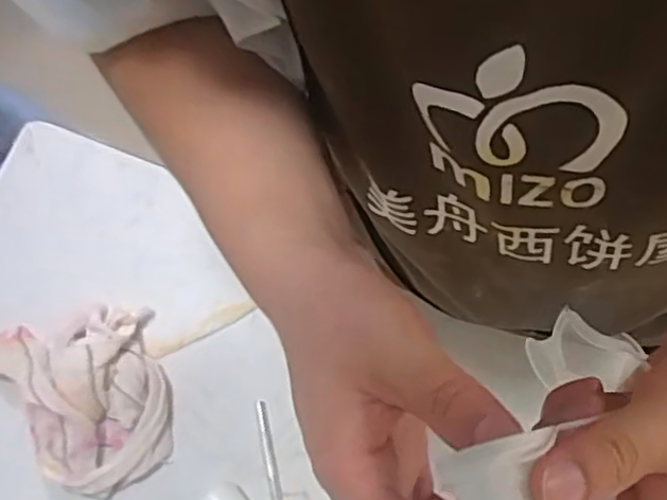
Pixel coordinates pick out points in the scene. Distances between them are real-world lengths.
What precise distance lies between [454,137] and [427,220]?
0.256 ft

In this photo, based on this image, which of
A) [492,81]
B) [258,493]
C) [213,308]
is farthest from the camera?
[213,308]

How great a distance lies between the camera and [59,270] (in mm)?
746

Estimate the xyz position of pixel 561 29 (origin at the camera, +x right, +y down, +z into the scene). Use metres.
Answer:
(0.078, -0.075, 0.237)

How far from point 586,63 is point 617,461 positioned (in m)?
0.141

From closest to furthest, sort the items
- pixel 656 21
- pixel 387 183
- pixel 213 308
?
pixel 656 21 → pixel 387 183 → pixel 213 308

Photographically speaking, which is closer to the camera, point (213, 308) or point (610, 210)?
point (610, 210)

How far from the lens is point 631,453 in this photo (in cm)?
19.7

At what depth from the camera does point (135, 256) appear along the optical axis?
730 millimetres

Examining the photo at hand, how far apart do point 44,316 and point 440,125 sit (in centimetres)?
54.6

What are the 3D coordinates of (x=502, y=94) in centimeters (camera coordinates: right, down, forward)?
(6.7, -6.0, 27.2)

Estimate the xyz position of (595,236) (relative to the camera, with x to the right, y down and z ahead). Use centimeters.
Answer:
(12.9, -0.8, 32.7)

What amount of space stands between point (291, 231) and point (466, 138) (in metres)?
0.083

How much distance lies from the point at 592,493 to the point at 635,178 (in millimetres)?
149

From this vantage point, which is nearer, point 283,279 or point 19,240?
point 283,279

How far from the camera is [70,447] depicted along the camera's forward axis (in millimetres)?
650

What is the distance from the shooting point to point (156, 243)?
73.4 cm

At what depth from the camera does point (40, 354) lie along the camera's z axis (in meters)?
0.674

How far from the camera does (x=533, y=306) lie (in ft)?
1.343

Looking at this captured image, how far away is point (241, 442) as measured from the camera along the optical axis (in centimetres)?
63.4

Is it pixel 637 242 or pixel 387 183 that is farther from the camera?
pixel 387 183

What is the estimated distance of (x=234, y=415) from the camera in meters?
0.644

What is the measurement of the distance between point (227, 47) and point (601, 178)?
190 millimetres
